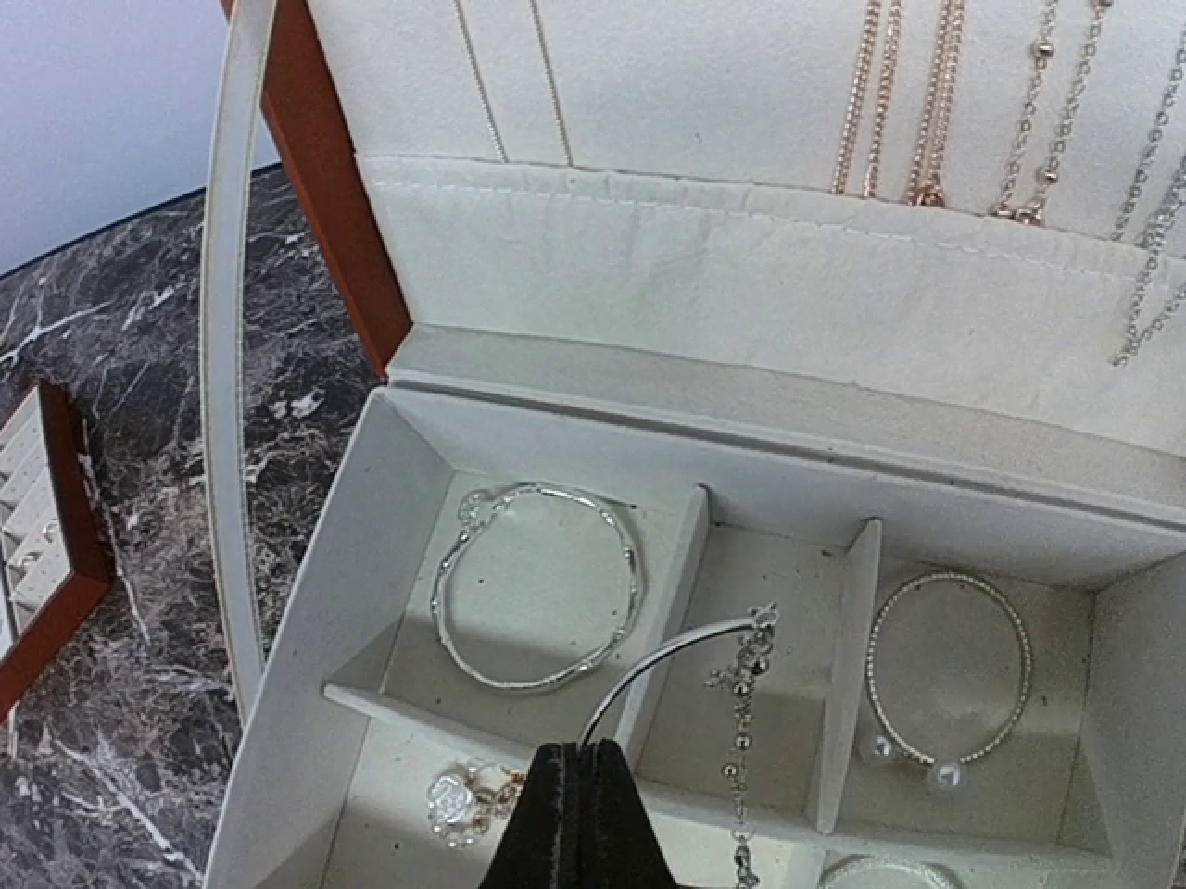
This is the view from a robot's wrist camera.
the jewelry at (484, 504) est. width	6.3 centimeters
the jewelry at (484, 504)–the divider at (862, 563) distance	11.6 centimeters
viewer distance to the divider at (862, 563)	14.7 centimeters
